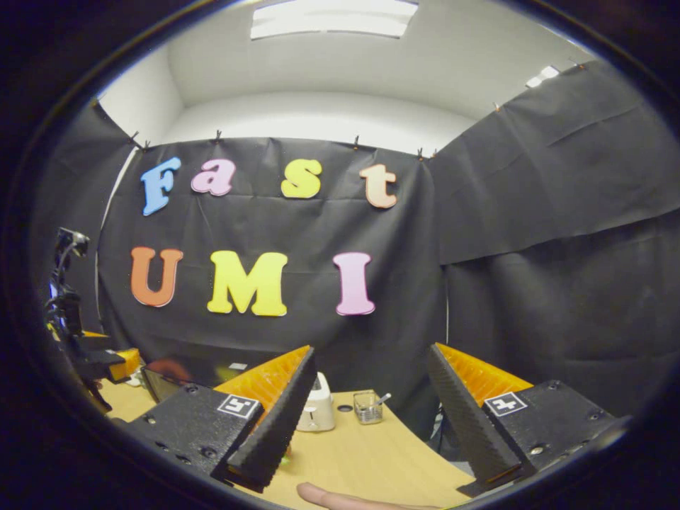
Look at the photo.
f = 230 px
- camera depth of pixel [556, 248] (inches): 18.4
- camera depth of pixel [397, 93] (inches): 71.2
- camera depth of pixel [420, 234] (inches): 42.5
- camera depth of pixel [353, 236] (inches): 41.3
